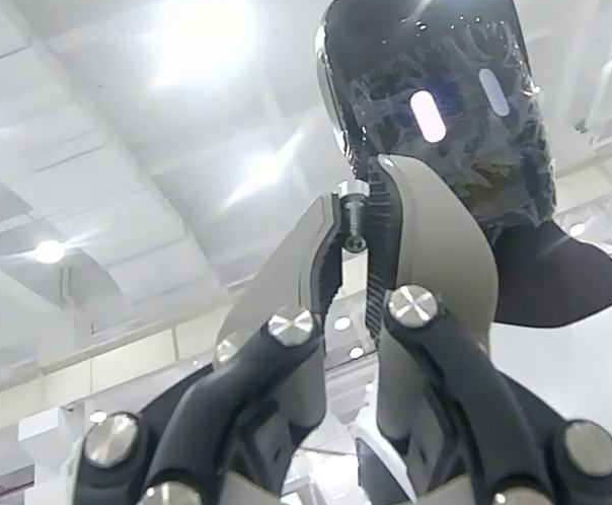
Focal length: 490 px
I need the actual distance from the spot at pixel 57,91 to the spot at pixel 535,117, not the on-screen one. Roughly 148.0 inches.
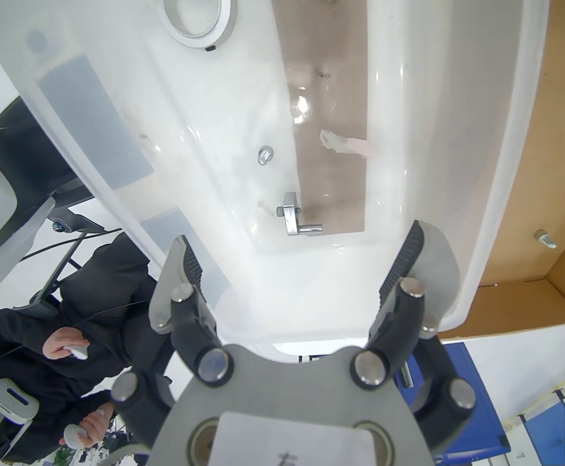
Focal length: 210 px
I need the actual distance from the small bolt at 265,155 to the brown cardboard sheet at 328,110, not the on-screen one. Roughly 2.3 inches.
